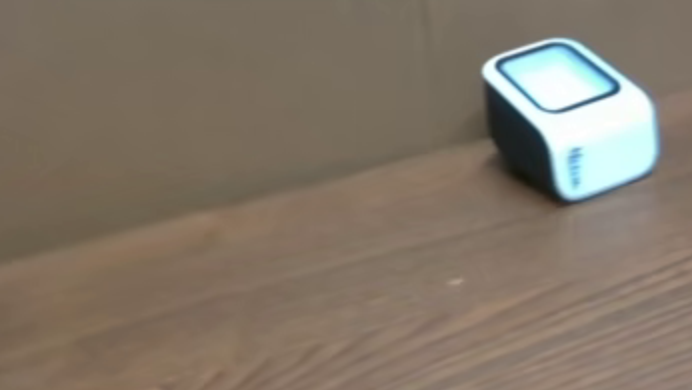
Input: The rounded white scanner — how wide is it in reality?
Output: 0.114 metres
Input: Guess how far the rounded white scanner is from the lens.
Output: 0.474 metres
